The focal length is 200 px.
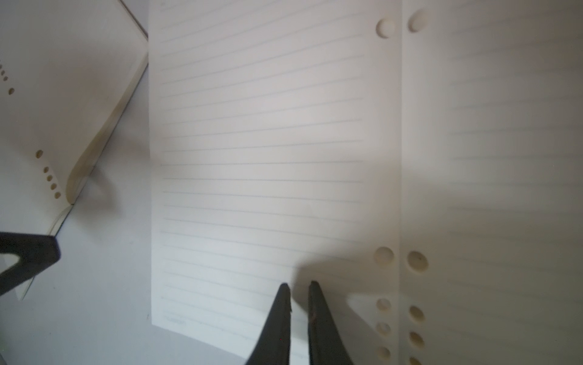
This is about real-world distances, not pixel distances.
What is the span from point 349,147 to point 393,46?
40 millimetres

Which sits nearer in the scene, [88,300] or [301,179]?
[301,179]

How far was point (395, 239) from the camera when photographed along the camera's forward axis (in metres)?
0.085

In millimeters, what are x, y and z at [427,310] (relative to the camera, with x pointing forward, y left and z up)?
(82, -54, -49)

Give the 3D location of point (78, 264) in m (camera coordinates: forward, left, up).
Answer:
(0.165, 0.173, -0.063)

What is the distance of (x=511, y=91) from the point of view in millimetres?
70

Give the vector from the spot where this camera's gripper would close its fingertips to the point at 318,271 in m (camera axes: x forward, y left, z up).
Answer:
(0.001, -0.012, 0.011)

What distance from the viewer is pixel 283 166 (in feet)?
0.328

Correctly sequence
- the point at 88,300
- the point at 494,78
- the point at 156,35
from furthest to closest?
the point at 88,300 > the point at 156,35 > the point at 494,78

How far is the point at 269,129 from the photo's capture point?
10.2 cm

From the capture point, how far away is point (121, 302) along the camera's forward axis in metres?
0.147

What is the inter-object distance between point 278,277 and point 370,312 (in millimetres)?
45

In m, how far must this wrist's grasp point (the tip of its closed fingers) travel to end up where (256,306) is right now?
0.026

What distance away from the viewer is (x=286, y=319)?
74 mm

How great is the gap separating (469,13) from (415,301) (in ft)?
0.339

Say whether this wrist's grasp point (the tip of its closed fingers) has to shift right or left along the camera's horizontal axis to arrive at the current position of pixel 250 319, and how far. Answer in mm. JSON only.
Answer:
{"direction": "left", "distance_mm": 23}

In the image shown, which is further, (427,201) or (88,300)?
(88,300)

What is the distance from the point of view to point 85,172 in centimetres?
15.9

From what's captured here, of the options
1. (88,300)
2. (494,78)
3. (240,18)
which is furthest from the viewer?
(88,300)

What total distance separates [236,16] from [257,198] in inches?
3.54

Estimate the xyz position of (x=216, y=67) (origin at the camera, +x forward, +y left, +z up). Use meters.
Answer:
(0.112, 0.042, 0.058)

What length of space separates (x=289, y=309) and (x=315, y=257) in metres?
0.024

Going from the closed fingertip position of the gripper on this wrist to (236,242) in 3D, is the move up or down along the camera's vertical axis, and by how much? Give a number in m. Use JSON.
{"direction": "up", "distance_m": 0.019}

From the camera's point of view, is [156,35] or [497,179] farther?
[156,35]

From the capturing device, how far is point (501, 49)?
2.77 inches

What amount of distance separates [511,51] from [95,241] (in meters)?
0.257

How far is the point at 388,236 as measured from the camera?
86 mm
